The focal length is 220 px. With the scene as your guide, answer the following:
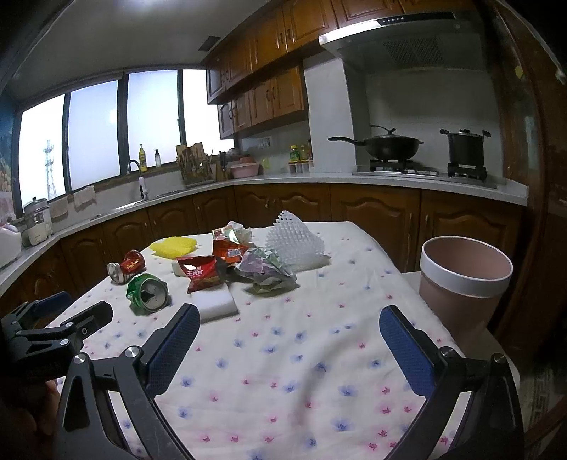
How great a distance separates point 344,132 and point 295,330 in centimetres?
127.3

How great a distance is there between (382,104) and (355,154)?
462 millimetres

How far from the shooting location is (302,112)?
136.9 centimetres

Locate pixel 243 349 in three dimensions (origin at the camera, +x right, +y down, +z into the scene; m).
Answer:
(-0.050, 0.120, 0.223)

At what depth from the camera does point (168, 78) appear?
158.8 centimetres

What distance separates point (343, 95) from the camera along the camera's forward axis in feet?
3.57

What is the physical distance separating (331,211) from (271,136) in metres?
1.30

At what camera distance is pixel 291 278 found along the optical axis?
0.33m

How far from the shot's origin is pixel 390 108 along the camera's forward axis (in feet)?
3.68

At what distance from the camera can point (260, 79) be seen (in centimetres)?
142.2

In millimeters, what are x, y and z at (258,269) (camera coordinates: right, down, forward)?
(-43, 38, 316)

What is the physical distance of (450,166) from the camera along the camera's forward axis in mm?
770

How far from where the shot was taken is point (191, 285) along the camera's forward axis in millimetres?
337

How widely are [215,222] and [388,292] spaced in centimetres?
150.3

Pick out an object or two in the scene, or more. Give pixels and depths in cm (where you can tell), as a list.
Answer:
- crushed red can (126, 267): 40.5 cm
- sink (125, 207)
- crushed green can (147, 293): 29.2 cm
- pink bin (464, 287): 24.5 cm
- red snack bag (200, 272): 31.8 cm

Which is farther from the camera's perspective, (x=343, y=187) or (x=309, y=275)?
(x=343, y=187)

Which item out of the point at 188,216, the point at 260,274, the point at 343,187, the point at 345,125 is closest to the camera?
the point at 260,274

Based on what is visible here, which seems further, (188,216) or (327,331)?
(188,216)
